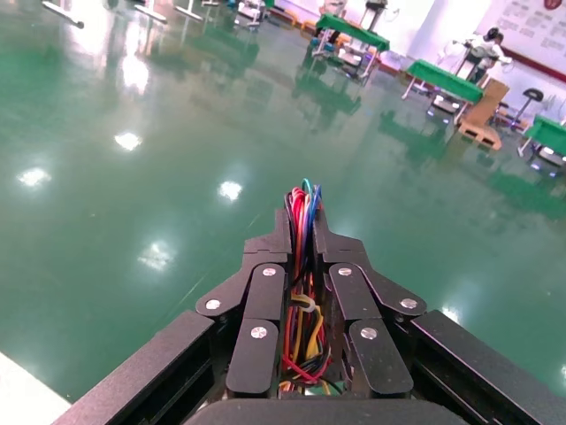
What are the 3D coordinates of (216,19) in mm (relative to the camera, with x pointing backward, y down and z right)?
(-5438, -2718, -945)

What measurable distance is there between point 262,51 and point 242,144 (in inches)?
106.47

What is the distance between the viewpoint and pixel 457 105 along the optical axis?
6.008 meters

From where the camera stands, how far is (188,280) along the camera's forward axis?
1.561 meters

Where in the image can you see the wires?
(302, 292)

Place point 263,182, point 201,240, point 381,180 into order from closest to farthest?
point 201,240, point 263,182, point 381,180

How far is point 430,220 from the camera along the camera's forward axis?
9.399ft

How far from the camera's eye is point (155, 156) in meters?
2.165

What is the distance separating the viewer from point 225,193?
212.3cm

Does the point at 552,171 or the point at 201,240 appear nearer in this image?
the point at 201,240

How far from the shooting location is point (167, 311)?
1408mm

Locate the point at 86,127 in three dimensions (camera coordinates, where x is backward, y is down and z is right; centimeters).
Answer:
(-215.3, -48.3, -111.3)

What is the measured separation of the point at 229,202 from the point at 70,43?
2066 millimetres

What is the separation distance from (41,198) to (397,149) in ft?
10.212

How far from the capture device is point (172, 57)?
3539 millimetres

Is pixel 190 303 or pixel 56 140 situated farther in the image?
pixel 56 140

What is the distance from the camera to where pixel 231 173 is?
2312 millimetres

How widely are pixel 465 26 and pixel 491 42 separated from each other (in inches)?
52.18
